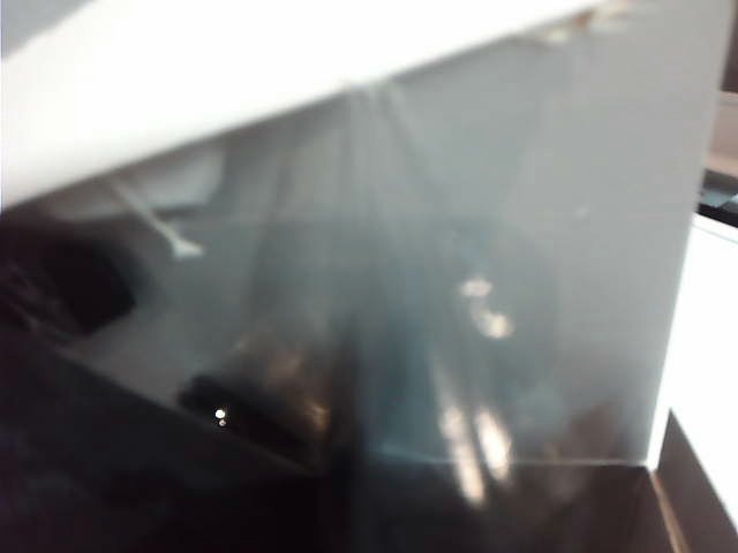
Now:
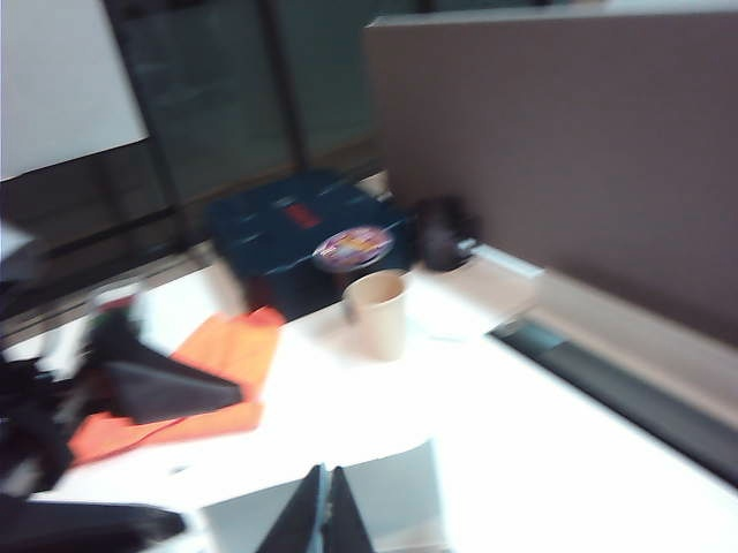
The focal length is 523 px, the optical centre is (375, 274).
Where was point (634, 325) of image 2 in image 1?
out of view
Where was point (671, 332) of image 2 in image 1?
out of view
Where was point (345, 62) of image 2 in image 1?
out of view
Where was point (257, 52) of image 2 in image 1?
out of view
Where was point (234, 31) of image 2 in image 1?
out of view
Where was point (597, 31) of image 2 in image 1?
out of view
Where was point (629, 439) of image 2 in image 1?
out of view
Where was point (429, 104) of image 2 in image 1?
out of view
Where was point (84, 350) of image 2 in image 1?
out of view
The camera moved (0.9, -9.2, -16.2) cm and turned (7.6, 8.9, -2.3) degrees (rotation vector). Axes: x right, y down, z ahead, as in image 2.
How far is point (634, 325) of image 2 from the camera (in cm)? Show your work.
Match in image 1: out of view, so can't triangulate
Estimated depth ≈ 58.6 cm
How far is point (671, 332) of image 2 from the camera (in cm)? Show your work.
Match in image 1: out of view, so can't triangulate
Estimated depth ≈ 55.1 cm
